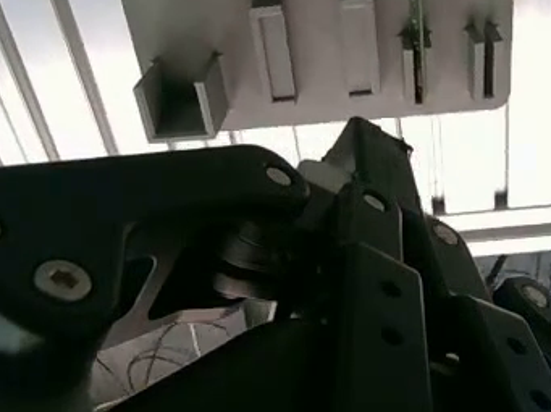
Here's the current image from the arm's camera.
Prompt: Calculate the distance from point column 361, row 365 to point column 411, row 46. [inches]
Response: Approximately 10.7 in.

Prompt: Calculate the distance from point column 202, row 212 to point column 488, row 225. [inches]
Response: Approximately 13.4 in.

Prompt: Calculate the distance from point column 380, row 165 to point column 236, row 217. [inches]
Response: Approximately 2.1 in.

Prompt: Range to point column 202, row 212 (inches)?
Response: Approximately 4.0 in.

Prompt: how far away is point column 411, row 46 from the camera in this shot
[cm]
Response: Approximately 32.3 cm.

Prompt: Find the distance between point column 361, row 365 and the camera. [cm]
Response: Approximately 7.7 cm.

